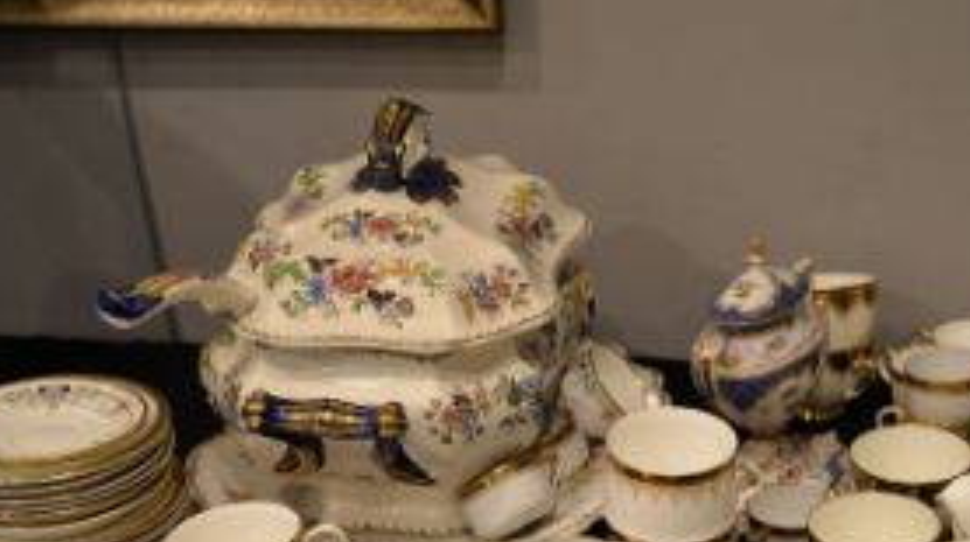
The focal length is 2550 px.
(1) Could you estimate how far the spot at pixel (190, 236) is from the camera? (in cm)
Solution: It's 207.0 cm away.
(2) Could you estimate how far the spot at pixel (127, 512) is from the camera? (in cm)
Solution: It's 165.7 cm away.
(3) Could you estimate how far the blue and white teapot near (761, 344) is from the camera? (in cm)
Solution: It's 176.0 cm away.
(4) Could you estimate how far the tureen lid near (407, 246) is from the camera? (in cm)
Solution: It's 166.6 cm away.
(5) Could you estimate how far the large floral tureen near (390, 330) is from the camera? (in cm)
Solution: It's 164.0 cm away.
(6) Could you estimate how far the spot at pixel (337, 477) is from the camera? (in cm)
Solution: It's 171.7 cm away.
